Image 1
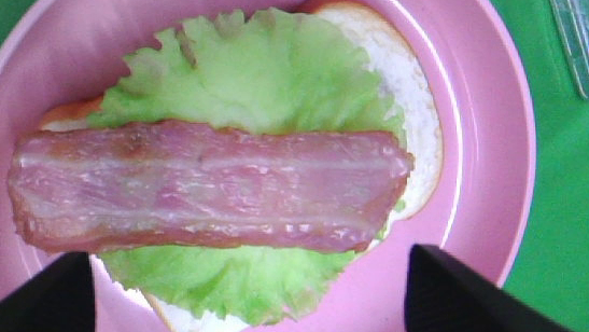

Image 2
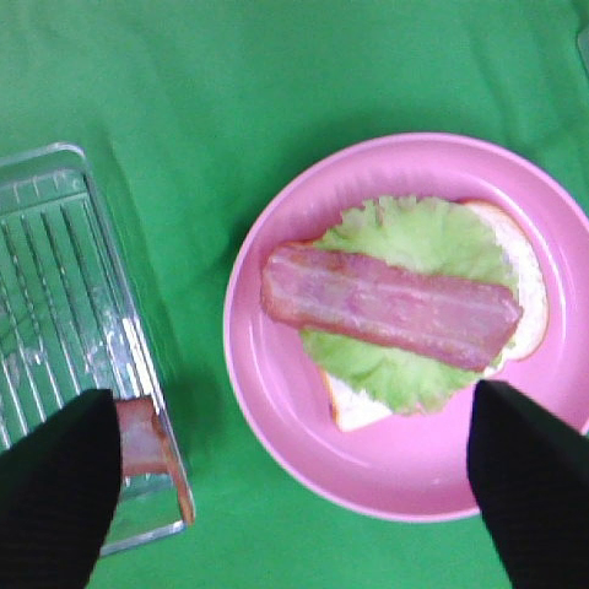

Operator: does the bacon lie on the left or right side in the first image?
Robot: left
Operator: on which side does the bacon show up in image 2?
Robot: right
